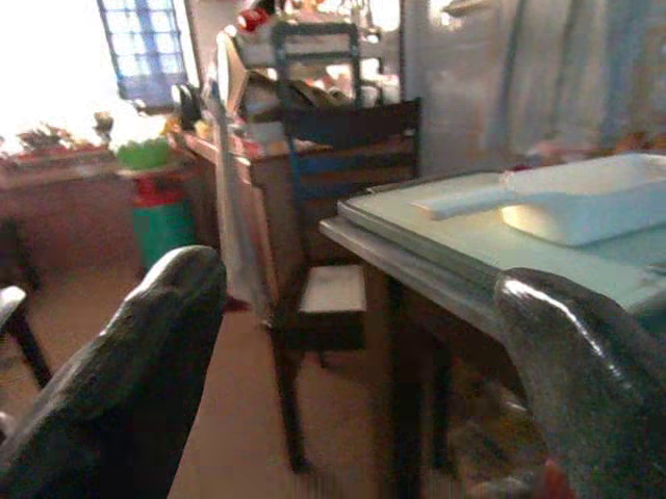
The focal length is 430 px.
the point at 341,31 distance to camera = 121 centimetres
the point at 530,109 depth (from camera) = 96 centimetres
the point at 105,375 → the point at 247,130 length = 120 centimetres
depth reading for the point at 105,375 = 6 centimetres
